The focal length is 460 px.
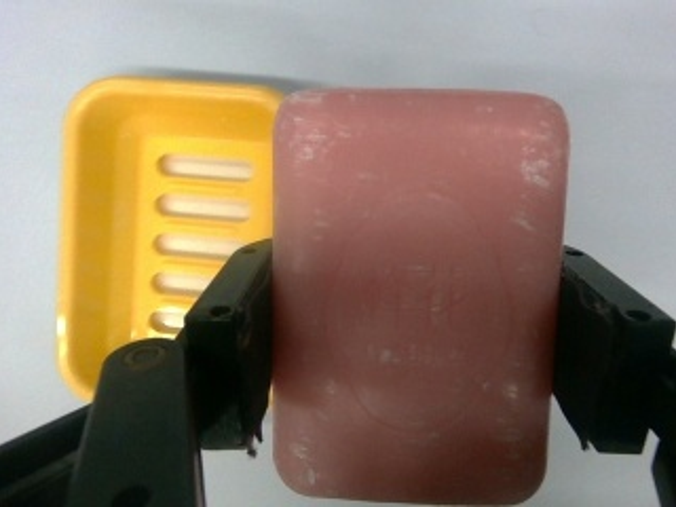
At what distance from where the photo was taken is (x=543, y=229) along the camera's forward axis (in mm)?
73

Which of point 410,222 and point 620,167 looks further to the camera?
point 620,167

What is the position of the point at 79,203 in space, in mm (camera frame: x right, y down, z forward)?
(-102, -20, 185)

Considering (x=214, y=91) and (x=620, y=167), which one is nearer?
(x=214, y=91)

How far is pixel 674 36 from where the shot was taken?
18.8 centimetres

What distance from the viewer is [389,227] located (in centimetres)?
7.2

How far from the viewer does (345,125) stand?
0.233 ft

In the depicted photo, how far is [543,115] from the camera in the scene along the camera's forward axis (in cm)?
7.3

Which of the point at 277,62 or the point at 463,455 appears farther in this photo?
the point at 277,62

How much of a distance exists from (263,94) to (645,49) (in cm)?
16.3

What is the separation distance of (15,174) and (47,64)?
2.08 inches

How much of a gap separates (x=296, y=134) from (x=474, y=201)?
0.030 metres

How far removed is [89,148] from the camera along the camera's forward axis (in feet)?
0.608

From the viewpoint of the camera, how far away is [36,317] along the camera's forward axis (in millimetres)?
226

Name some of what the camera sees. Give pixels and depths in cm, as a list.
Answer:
- pink soap bar [419, 286]: 7.3 cm
- soap dish [138, 224]: 20.3 cm

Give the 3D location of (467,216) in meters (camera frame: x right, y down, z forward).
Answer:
(0.021, -0.006, 0.072)

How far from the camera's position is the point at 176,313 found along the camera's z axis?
207mm

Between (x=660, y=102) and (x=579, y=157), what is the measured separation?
0.041m
